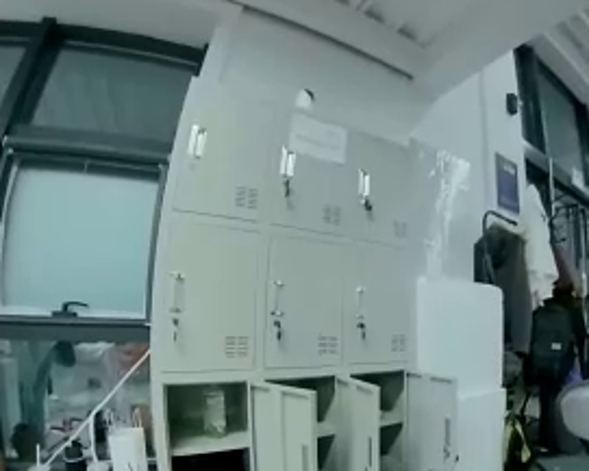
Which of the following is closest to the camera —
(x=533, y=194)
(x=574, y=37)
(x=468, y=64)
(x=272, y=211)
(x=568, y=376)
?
(x=272, y=211)

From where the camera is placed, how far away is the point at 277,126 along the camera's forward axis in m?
1.21

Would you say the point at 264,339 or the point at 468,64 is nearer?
the point at 264,339

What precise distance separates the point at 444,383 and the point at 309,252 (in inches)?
25.73

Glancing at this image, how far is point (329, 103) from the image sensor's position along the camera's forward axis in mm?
1883

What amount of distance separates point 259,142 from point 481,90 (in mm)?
2281

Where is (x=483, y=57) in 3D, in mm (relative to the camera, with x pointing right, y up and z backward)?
(1088, 1217, -1836)

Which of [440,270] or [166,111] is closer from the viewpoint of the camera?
[440,270]

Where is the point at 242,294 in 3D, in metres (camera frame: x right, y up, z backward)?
(-0.162, -0.174, -1.043)

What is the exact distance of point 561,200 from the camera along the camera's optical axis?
331.1 cm

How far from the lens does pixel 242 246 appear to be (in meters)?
1.08

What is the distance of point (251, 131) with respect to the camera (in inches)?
46.42

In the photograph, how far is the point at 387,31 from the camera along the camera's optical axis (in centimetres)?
207.0

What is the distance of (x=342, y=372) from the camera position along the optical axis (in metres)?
1.08

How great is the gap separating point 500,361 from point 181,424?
1420mm

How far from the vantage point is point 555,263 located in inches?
58.92

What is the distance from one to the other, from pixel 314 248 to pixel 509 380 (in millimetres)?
1784

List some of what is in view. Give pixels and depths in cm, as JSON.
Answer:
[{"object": "lockers", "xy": [277, 287], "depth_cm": 108.2}]
